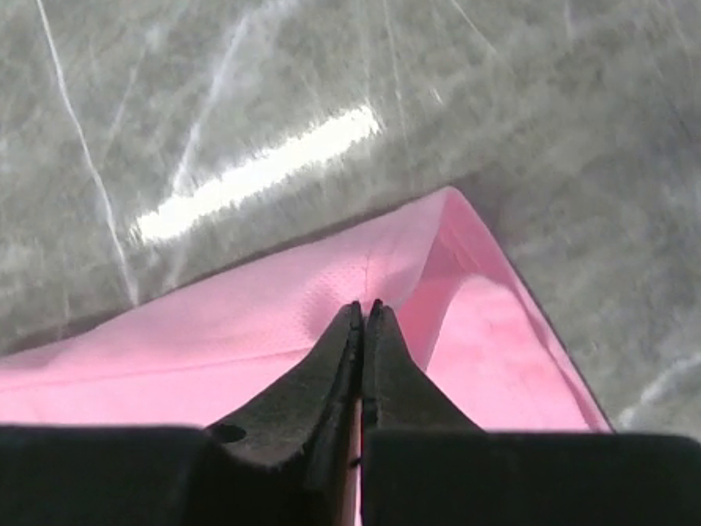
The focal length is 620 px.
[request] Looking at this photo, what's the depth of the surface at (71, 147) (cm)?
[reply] 23.8
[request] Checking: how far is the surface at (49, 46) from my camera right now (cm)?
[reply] 22.7
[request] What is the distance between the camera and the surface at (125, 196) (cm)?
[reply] 23.7
